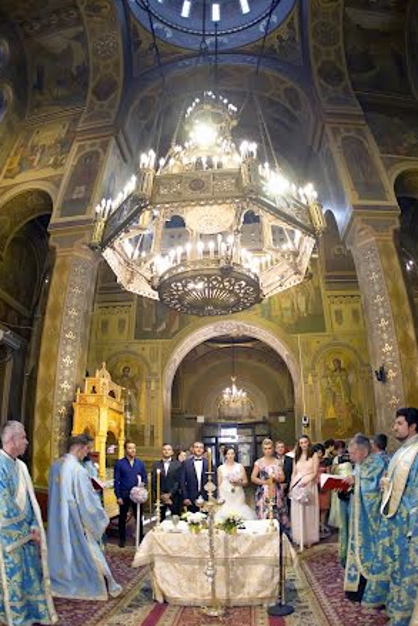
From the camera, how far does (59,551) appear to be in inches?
213

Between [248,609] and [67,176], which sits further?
[67,176]

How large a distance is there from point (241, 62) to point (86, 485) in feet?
42.7

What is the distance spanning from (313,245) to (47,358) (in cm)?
669

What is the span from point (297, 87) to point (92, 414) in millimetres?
10183

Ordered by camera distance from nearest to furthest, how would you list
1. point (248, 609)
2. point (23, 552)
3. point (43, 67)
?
1. point (23, 552)
2. point (248, 609)
3. point (43, 67)

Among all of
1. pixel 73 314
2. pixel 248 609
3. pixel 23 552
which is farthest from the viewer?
pixel 73 314

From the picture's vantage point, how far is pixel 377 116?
13535 mm

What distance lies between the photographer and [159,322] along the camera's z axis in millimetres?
18825

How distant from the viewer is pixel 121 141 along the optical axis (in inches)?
559

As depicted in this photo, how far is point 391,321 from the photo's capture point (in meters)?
11.2

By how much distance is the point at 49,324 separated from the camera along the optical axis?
12.2 metres

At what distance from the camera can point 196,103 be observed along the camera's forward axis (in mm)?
9701

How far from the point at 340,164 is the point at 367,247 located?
227cm

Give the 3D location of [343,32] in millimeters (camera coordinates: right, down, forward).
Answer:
(3425, -7175, 13110)

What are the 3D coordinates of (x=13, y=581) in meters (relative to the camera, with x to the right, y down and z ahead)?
(-1.56, 2.14, 4.17)

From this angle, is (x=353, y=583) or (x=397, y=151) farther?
(x=397, y=151)

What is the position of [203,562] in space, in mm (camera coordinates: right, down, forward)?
(-56, 2543, 5291)

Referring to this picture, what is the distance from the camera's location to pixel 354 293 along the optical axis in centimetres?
1785

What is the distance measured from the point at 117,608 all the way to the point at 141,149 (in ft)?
43.4

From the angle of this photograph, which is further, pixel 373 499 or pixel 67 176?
pixel 67 176

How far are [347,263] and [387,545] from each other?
14.2 metres

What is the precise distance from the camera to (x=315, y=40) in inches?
518
